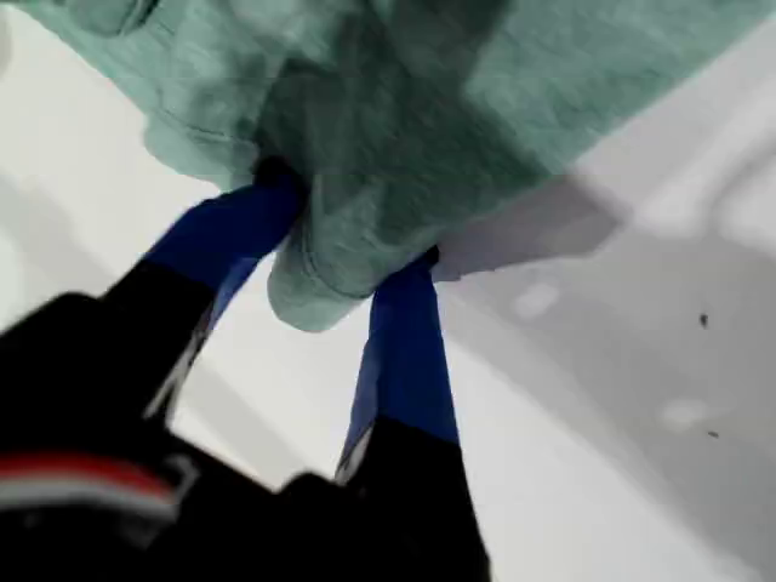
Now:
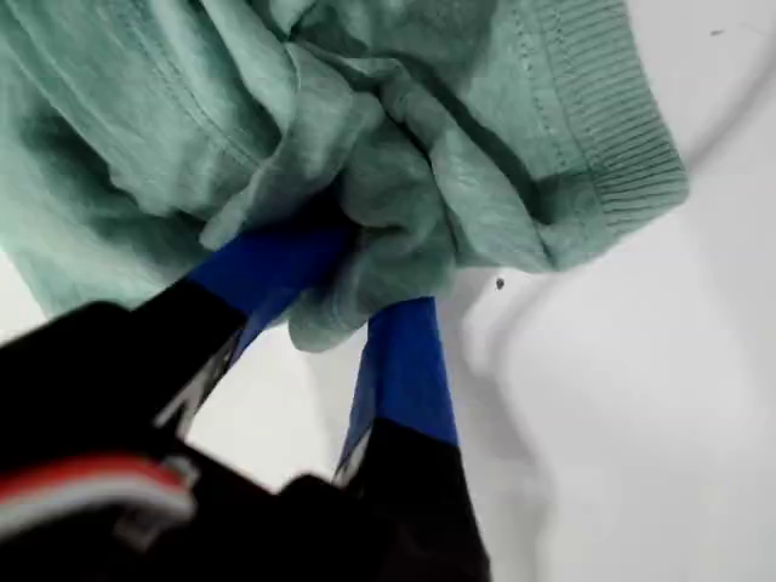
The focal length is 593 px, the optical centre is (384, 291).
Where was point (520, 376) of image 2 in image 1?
out of view
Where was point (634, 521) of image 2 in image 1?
out of view
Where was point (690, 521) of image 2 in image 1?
out of view
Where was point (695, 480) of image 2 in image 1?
out of view
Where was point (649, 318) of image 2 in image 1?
out of view
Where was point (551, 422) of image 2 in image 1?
out of view
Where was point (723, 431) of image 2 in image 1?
out of view
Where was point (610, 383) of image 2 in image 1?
out of view
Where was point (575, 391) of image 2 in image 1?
out of view
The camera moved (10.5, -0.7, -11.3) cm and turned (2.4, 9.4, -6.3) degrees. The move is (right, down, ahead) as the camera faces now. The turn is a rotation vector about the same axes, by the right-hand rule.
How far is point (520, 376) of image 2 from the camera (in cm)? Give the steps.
Match in image 1: out of view, so can't triangulate
Estimated depth: about 19.7 cm
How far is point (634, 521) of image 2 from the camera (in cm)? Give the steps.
Match in image 1: out of view, so can't triangulate
Estimated depth: about 22.1 cm
